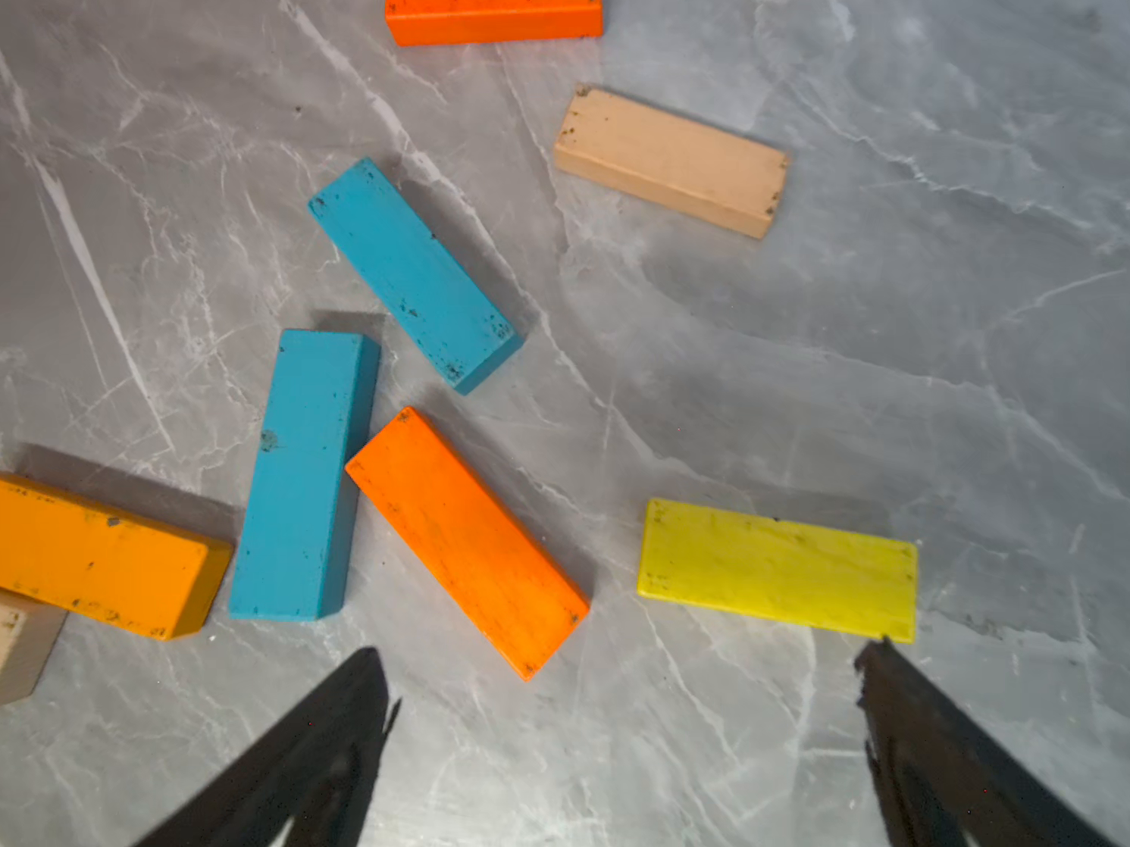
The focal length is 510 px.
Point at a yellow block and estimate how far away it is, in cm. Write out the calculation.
Position in the image: (778, 569)
Endpoints: (642, 546), (917, 595)
Size in the image = sqrt((917 - 642)^2 + (595 - 546)^2) = 279 px
Physical size: about 9.0 cm
Depth = focal length * physical size / size in the image = 510 * 9.0 / 279 = 16.5 cm
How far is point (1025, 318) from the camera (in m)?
0.202
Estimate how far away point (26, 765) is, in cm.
16.6
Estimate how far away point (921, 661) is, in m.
0.174
